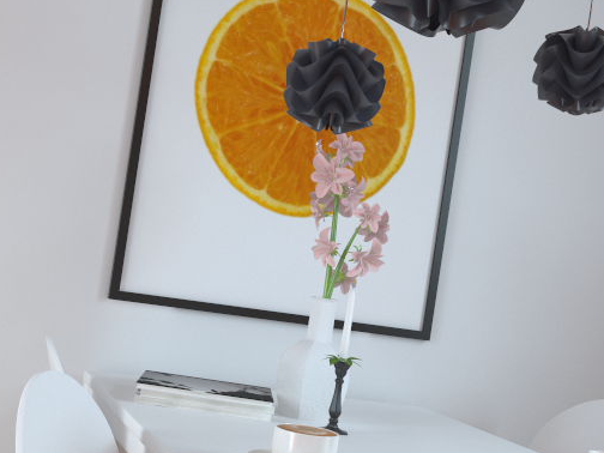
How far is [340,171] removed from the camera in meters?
2.11

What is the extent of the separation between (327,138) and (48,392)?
1.23 meters

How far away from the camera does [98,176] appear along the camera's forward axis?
2.35 m

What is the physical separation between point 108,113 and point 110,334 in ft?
1.63

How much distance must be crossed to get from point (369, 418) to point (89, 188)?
0.79 meters

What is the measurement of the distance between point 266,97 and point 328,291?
0.58 m

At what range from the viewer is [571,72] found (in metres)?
1.91

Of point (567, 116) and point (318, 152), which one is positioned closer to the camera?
point (318, 152)

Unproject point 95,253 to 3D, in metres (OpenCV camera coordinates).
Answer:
(-0.46, 0.06, 2.35)

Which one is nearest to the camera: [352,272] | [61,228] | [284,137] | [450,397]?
[352,272]

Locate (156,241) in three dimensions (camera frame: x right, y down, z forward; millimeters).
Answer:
(-329, 34, 2389)

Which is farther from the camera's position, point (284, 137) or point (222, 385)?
point (284, 137)

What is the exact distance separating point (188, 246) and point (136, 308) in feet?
0.61

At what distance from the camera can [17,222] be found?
90.3 inches

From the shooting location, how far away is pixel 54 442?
1446mm

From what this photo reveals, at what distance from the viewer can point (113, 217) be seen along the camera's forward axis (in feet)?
7.76

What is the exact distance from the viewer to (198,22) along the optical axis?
242 centimetres

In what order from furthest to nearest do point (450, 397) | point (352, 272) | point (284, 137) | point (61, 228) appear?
point (450, 397) → point (284, 137) → point (61, 228) → point (352, 272)

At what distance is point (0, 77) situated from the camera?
7.48 ft

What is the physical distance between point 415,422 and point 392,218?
535 mm

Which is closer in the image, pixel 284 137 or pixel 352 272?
pixel 352 272

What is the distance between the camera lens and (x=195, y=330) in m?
2.43

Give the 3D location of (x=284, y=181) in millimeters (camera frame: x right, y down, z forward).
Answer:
(-41, -105, 2489)
